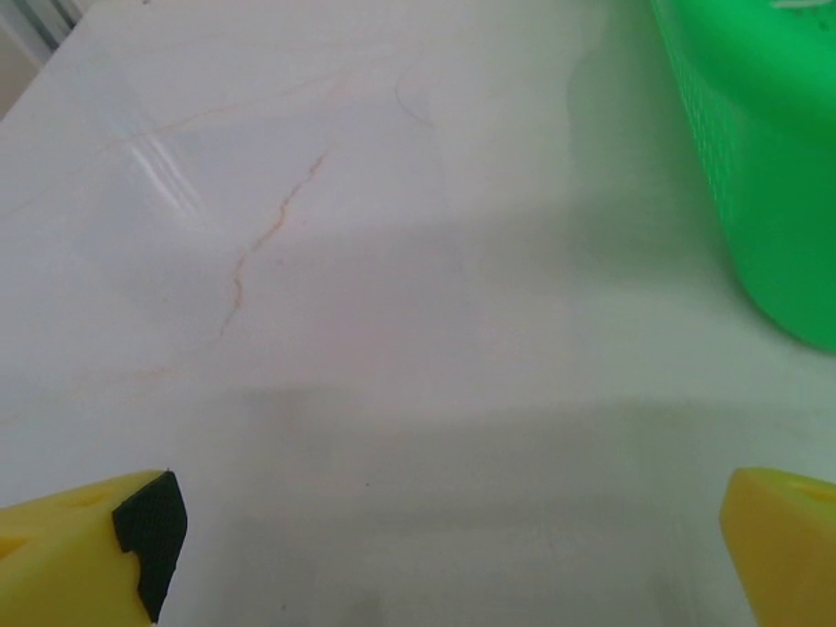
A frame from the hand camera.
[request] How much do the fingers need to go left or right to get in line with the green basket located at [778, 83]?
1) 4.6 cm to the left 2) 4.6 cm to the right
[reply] 2
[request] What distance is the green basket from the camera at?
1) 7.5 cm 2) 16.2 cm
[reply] 1
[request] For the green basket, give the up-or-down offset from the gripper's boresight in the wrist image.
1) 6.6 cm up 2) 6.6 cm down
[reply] 1
